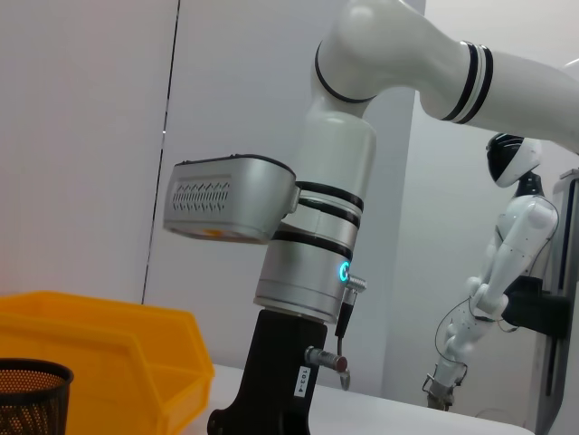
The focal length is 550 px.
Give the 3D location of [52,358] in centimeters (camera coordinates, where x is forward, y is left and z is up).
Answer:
(49.1, 20.3, -12.2)

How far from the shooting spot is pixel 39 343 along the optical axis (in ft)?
1.615

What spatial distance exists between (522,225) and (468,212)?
570 millimetres

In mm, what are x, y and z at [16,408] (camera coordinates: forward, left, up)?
(348, 167, -118)

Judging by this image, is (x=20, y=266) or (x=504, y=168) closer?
(x=20, y=266)

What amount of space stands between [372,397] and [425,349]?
1.704m

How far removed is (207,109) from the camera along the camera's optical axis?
91.6 cm

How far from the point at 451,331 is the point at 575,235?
524mm

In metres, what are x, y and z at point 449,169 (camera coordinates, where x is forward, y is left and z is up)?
(2.380, -0.712, 0.214)

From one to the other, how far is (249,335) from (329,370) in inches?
5.42

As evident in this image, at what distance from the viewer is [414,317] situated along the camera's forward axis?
239.5 centimetres

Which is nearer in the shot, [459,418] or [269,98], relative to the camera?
[459,418]

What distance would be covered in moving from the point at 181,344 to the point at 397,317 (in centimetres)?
193.3

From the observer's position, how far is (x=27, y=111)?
62.7cm

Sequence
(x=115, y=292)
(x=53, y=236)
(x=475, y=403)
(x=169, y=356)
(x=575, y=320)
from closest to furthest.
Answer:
1. (x=169, y=356)
2. (x=53, y=236)
3. (x=115, y=292)
4. (x=575, y=320)
5. (x=475, y=403)

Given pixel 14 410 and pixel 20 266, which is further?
pixel 20 266

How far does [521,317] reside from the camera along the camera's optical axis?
189.0 centimetres

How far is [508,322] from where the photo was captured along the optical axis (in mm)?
1897

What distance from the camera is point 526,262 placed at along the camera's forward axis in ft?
5.920

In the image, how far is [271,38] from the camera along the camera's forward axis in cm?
90.2

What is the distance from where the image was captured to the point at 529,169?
6.569 feet

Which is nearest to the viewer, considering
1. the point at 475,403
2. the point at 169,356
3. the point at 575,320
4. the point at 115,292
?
the point at 169,356

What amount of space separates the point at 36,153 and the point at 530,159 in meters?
1.779
